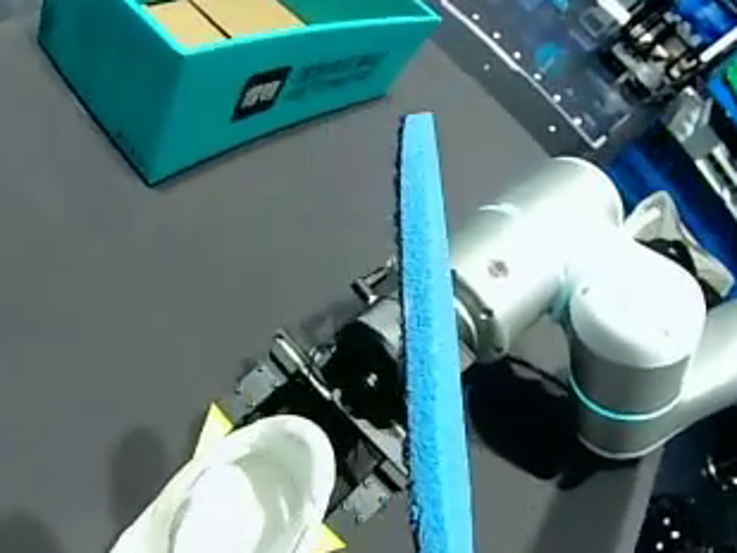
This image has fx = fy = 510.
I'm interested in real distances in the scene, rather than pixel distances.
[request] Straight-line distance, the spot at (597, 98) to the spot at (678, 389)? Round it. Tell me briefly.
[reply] 396 centimetres or so.
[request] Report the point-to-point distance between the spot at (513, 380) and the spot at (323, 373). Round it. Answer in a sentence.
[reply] They're about 25 centimetres apart.
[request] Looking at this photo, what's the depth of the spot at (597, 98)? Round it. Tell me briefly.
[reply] 362 centimetres from the camera.
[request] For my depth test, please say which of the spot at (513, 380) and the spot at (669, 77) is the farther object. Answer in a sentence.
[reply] It's the spot at (669, 77).
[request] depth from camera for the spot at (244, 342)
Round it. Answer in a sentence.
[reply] The depth is 39 centimetres.
